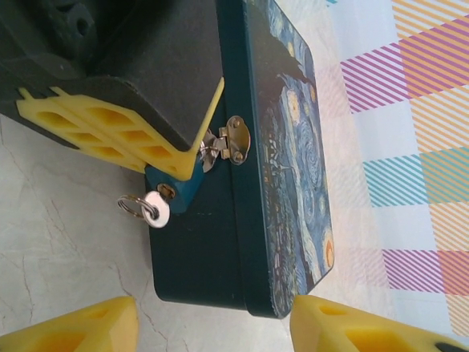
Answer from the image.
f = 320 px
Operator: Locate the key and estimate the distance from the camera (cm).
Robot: (156, 212), 13 cm
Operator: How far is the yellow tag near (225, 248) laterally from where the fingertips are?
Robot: no yellow tag visible
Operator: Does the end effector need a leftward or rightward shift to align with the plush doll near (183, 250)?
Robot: no plush doll visible
